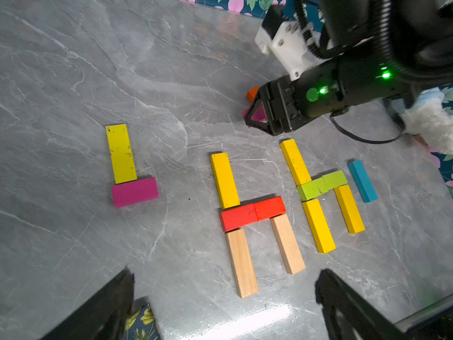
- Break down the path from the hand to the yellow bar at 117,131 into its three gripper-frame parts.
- Your fingertips get to the yellow bar at 117,131 if you move the hand 6.9 inches to the left, 0.2 inches up and 9.0 inches forward.
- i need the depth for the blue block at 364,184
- The distance between the camera and the blue block at 364,184 comes out to 16.7 inches.
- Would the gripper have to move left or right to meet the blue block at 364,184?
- To line up with the blue block at 364,184, the gripper must shift right.
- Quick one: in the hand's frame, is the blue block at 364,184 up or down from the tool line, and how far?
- The up/down move of the end effector in its own frame that lines it up with the blue block at 364,184 is 5.1 inches down.
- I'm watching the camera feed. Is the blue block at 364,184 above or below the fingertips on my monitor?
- The blue block at 364,184 appears above the fingertips in the camera image.
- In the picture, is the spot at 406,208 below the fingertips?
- No.
